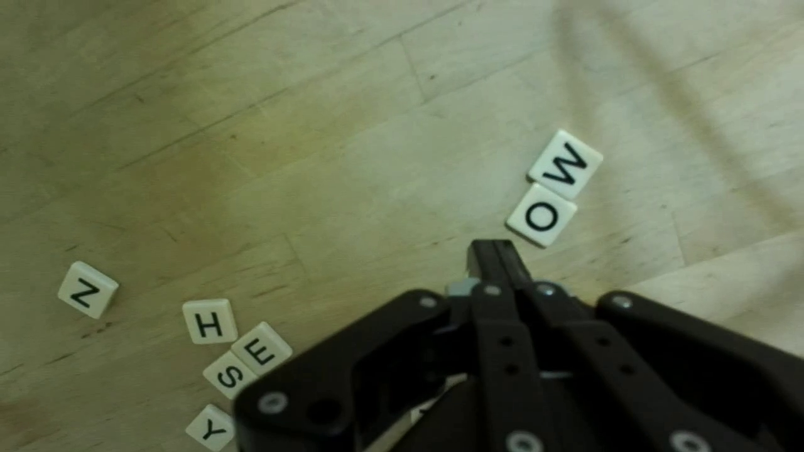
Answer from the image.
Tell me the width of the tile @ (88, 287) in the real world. 2.0 cm
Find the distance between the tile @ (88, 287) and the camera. 18.6 cm
